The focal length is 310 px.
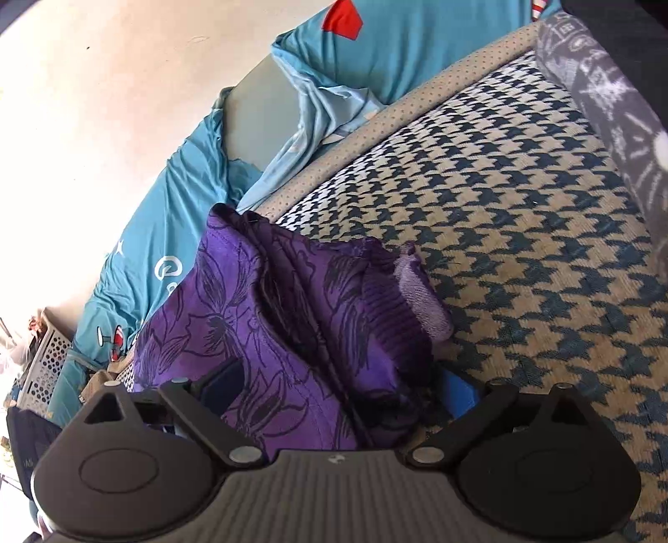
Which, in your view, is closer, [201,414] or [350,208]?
[201,414]

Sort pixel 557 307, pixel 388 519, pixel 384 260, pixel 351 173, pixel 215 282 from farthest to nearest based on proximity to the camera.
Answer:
pixel 351 173, pixel 215 282, pixel 384 260, pixel 557 307, pixel 388 519

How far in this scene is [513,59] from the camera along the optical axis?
232mm

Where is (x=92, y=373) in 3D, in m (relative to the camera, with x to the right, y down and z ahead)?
(-0.729, 0.260, 0.702)

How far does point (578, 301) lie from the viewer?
11.0 cm

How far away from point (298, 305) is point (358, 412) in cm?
7.5

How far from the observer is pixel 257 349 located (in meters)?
0.184

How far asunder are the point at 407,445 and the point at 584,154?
0.202 m

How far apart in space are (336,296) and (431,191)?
11.6 cm

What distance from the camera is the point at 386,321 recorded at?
13.4cm

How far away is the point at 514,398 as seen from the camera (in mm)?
75

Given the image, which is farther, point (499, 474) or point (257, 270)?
point (257, 270)

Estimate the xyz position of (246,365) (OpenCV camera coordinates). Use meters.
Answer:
(-0.057, 0.051, 0.192)

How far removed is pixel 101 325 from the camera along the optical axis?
629mm

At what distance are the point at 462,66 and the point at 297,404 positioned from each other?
0.366 m

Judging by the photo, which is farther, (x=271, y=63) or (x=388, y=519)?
(x=271, y=63)

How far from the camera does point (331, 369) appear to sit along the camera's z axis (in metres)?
0.153

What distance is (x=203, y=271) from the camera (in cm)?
25.2

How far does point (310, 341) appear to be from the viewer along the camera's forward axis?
6.56 inches

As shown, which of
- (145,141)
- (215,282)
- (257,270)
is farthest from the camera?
(145,141)

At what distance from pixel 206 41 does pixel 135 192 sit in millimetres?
320

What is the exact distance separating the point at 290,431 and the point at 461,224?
0.519 feet

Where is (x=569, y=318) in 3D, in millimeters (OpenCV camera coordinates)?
(106, 14, 110)
